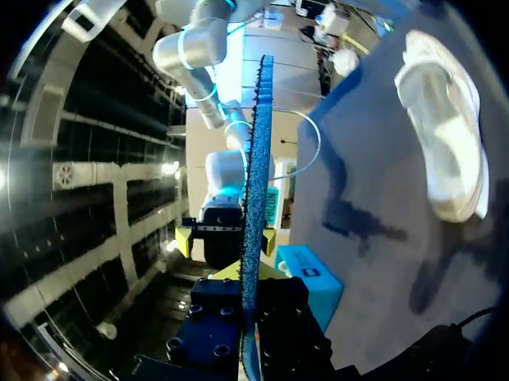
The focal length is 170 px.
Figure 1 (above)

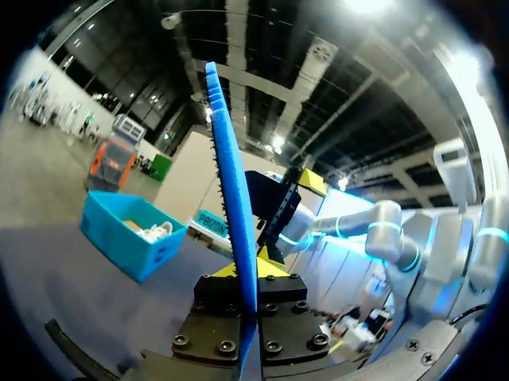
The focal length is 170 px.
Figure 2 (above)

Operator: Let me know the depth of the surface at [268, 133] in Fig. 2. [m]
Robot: It's 7.52 m away.
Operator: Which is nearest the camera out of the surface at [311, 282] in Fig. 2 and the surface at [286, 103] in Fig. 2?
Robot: Closer: the surface at [311, 282] in Fig. 2
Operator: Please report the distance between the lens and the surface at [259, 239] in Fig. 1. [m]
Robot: 0.07 m from the camera.
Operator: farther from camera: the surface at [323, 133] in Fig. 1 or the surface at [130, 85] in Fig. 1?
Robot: The surface at [130, 85] in Fig. 1 is more distant.
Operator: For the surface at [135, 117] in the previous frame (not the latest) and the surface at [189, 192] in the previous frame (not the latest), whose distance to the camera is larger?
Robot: The surface at [135, 117] in the previous frame (not the latest) is deeper.
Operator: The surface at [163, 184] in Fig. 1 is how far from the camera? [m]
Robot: It's about 6.46 m away.
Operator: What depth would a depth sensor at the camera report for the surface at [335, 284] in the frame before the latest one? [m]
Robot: Its depth is about 0.41 m.
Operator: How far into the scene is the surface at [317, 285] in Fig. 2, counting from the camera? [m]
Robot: 2.13 m or so.
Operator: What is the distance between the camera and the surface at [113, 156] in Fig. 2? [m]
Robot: 2.07 m, roughly.
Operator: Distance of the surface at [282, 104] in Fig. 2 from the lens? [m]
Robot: The camera is 5.71 m from the surface at [282, 104] in Fig. 2.
